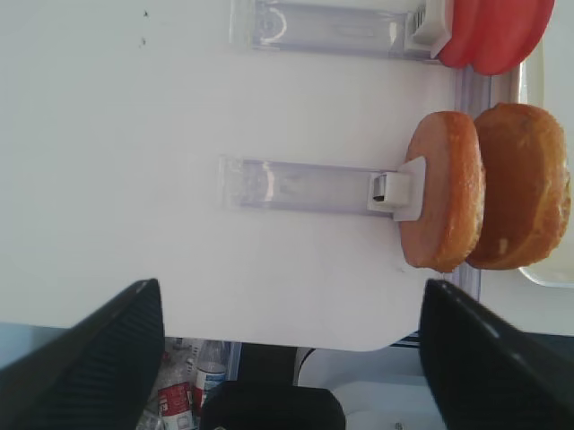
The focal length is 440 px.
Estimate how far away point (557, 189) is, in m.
0.221
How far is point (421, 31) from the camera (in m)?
0.295
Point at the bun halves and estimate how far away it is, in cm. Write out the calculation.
Location: (444, 202)
Edge pixels: (427, 268), (461, 113)
Apparent span = √((461 - 427)² + (268 - 113)²) = 159 px
Physical span ≈ 8.7 cm
Distance from the camera = focal length · physical span / apparent span = 440 · 8.7 / 159 = 24.1 cm
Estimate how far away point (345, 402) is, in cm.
52.1
